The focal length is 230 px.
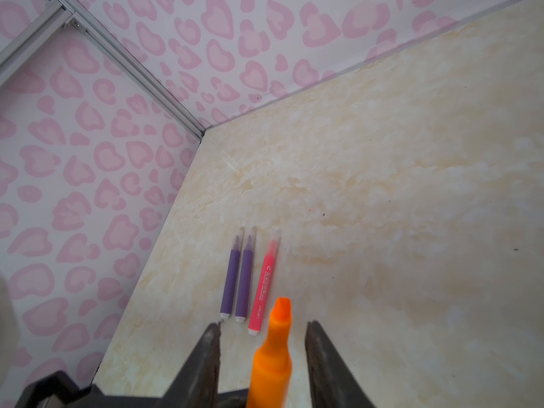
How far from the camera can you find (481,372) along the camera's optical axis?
18.4 centimetres

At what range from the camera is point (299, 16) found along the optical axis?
424mm

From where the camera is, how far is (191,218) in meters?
0.524

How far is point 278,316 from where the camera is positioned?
78 millimetres

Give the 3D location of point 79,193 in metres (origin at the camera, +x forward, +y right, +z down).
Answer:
(0.518, -0.458, -0.023)

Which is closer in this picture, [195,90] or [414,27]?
[414,27]

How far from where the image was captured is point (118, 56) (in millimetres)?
568

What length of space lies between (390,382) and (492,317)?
99 mm

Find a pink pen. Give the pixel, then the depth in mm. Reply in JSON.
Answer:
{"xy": [263, 282], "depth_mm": 317}

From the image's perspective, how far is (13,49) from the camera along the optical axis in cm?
42.0

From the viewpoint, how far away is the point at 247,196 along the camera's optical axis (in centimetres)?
44.4

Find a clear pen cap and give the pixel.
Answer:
(274, 240)

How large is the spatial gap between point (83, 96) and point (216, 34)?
13.85 inches

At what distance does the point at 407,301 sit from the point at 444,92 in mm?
260

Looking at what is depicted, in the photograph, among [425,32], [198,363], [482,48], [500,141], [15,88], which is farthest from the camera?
[15,88]

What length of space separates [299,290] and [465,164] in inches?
9.08

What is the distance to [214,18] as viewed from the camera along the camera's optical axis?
464 millimetres

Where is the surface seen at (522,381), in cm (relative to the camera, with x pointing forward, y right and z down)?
(17.1, 18.0, 12.0)

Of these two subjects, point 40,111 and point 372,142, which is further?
point 40,111
